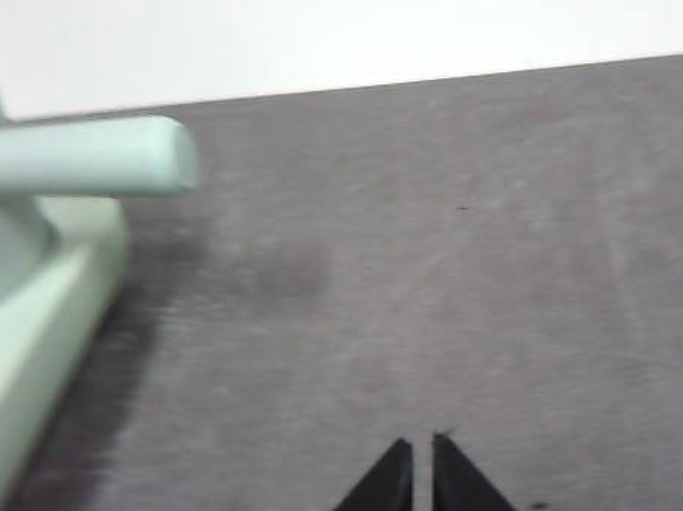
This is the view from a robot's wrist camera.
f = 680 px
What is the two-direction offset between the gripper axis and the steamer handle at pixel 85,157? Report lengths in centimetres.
It's 12.7 cm left and 2.8 cm up.
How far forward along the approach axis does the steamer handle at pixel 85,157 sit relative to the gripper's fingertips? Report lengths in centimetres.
About 15.7 cm.
